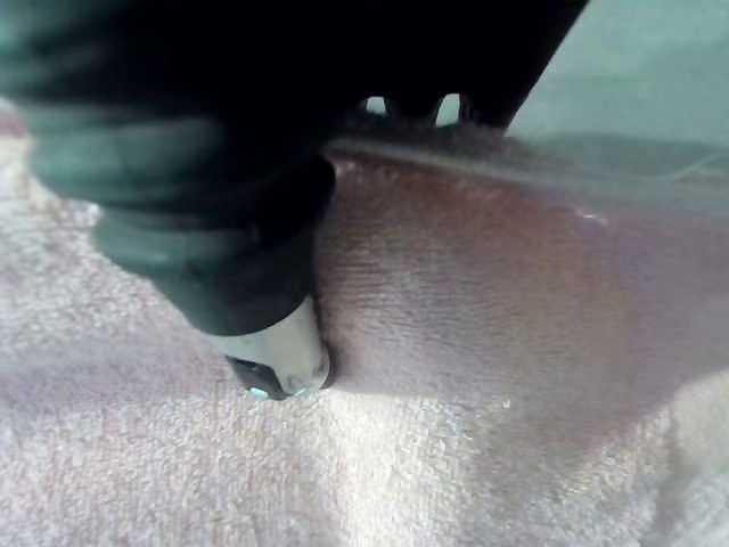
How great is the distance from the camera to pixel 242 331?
71 millimetres

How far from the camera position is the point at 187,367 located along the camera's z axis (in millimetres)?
93

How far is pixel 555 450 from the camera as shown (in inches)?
4.00

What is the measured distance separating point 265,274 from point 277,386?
34 mm

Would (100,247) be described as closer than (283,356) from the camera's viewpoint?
Yes

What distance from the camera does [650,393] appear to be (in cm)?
11.0

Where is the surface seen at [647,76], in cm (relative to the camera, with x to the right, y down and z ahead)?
(14.7, -10.5, 16.9)

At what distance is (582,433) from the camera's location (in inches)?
4.16

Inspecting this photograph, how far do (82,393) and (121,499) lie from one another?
3.2 cm

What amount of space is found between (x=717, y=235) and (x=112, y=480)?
0.622 feet

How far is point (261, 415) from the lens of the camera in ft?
0.329

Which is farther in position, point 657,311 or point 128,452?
point 657,311

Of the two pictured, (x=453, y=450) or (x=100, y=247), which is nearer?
(x=100, y=247)

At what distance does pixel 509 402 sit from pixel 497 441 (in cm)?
1.1

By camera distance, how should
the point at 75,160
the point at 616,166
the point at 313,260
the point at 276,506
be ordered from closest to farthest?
1. the point at 75,160
2. the point at 313,260
3. the point at 276,506
4. the point at 616,166

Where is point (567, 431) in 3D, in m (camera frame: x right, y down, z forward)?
(0.064, 0.044, 0.103)

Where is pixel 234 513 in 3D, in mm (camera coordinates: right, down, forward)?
(-34, 64, 97)

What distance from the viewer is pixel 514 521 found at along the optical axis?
0.332 ft

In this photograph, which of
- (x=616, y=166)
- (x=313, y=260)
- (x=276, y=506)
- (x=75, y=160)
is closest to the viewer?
(x=75, y=160)

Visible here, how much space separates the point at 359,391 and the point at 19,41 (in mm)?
101

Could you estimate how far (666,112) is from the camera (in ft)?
0.522

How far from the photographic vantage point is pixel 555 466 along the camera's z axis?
10.2 centimetres

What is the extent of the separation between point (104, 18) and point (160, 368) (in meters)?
0.082
